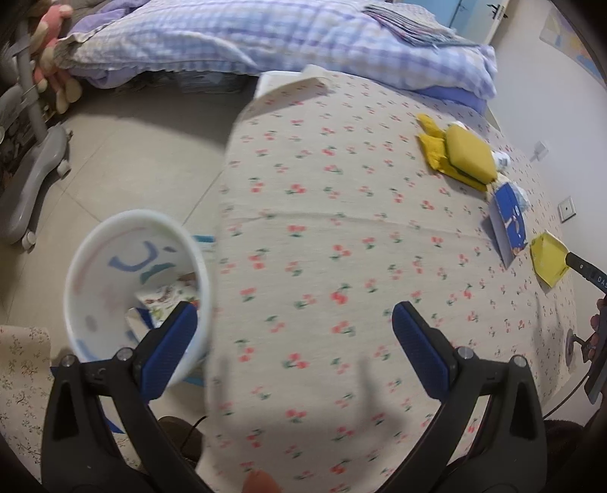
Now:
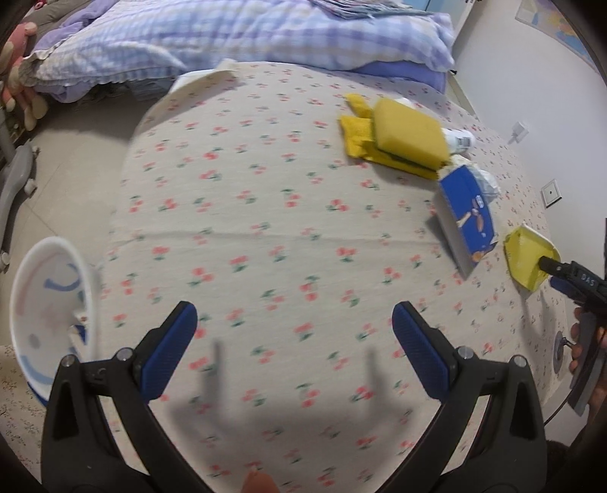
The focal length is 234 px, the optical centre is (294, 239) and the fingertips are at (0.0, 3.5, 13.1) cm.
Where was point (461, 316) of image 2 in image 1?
[505, 296]
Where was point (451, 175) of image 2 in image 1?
[500, 190]
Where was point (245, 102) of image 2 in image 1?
[341, 109]
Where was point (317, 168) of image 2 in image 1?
[410, 175]
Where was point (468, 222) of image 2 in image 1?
[510, 225]
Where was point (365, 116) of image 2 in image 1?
[437, 136]
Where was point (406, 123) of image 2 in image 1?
[471, 146]
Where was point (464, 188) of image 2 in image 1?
[508, 200]
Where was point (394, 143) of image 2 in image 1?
[464, 162]
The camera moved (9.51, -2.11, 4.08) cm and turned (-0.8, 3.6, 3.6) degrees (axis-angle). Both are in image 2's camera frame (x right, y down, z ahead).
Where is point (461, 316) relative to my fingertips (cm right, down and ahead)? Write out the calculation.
Same point in image 1: (505, 296)
Lens distortion: large, but it has little effect on this depth
Without the rotation = (505, 296) rotated by (0.8, -3.6, -3.6) degrees = (482, 278)
Shift in y = 278 - 316 = -38 px
Pixels from centre = 278 - 239 = 39 px
Depth = (focal length * move down - pixels from centre * move ahead) / shift = (234 * (-2.11) - 39 * 4.08) / (-38) = (-493.74 - 159.12) / (-38) = -652.86 / (-38) = 17.2 cm
Right of the camera ~ 15.9 cm
Down from the camera ~ 7.4 cm
From the fingertips = (right, down, depth) - fingertips = (15.9, 7.4, 17.2) - (0.0, 3.5, 13.1) = (15.9, 3.9, 4.1) cm
Between the fingers? no
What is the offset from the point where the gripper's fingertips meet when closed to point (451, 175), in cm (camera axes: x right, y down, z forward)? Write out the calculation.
Same point in image 1: (500, 190)
Lens distortion: too large to triangulate
Estimated depth ~ 17.9 cm
Right of the camera ~ 14.8 cm
Down from the camera ~ -6.0 cm
From the fingertips = (right, down, depth) - fingertips = (14.8, -6.0, 17.9) - (0.0, 3.5, 13.1) = (14.8, -9.5, 4.8) cm
Between the fingers? no
